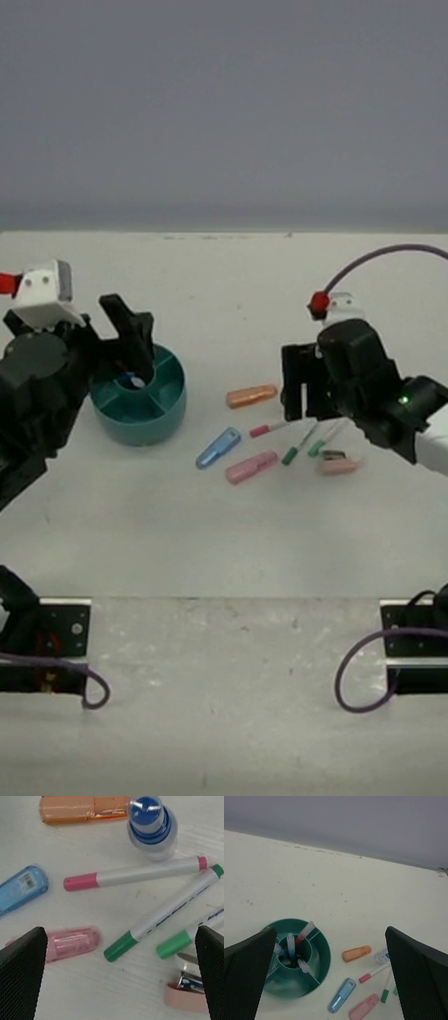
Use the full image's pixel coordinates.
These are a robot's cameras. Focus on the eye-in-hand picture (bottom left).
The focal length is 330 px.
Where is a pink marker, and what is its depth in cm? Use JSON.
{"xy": [69, 943], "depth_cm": 28.2}
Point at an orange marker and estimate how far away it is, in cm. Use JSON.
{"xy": [86, 807], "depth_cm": 27.6}
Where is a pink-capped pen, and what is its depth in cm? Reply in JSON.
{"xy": [134, 873], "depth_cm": 27.9}
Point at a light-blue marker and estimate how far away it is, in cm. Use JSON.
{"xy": [7, 897], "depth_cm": 28.7}
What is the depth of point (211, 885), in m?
0.270
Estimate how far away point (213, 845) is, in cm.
27.4
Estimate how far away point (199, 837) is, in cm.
27.6
